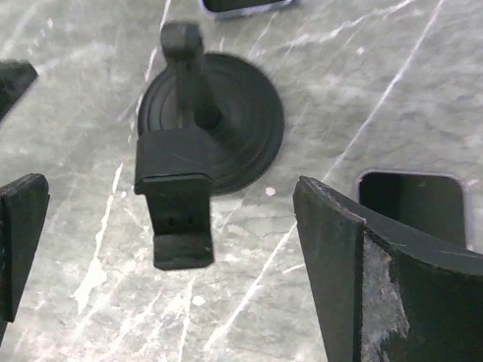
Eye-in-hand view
Prompt: Which is nearer the gripper: the cradle, or the dark phone?
Response: the cradle

